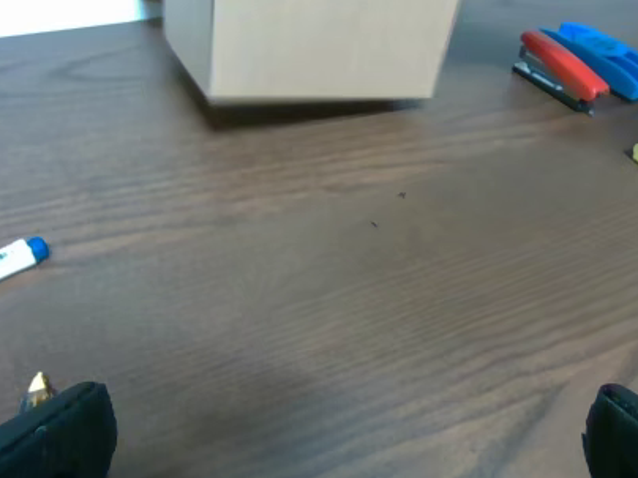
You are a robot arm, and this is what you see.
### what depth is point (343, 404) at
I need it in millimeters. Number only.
248

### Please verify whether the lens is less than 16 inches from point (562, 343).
Yes

